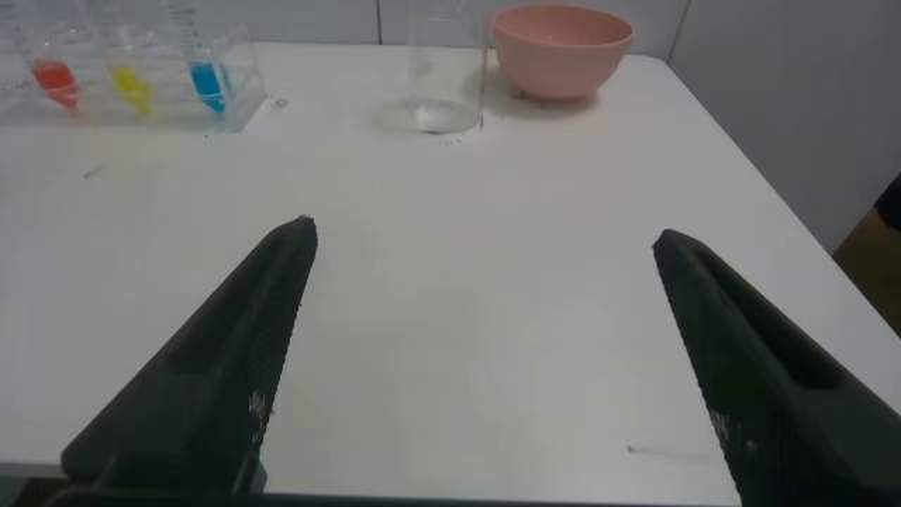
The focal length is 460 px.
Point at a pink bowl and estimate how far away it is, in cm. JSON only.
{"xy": [570, 33], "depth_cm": 53.5}
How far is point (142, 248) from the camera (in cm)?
31.8
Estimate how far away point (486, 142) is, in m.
0.434
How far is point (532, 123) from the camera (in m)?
0.465
